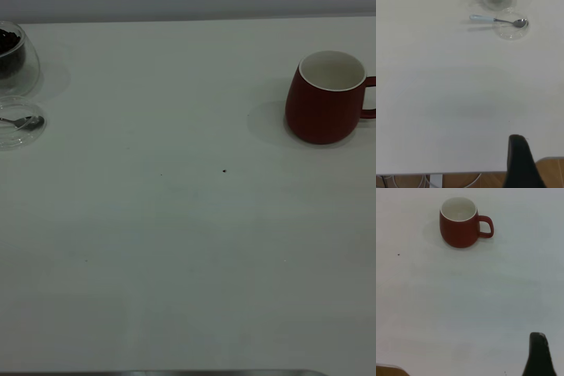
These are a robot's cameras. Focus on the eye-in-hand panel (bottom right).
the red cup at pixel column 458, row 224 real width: 97mm
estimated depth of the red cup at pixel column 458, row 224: 514mm
